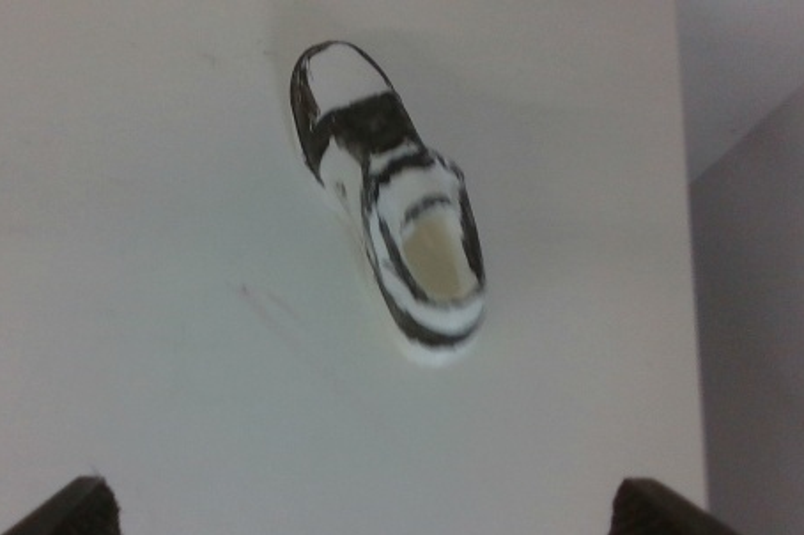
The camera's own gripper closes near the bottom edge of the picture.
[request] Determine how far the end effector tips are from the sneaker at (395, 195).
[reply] 23.4cm
